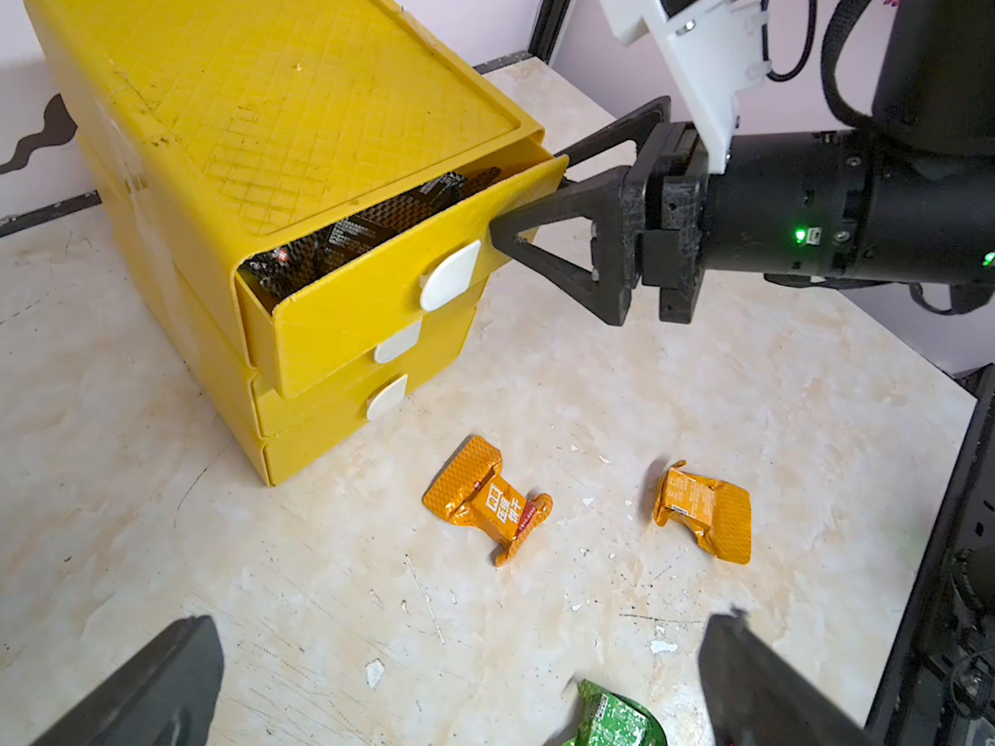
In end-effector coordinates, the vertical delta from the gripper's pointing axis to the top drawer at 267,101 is 7.5 cm up.
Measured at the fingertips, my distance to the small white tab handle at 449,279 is 19.6 cm.
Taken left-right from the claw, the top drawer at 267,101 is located 8.7 cm left.
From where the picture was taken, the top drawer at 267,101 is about 25.3 cm away.
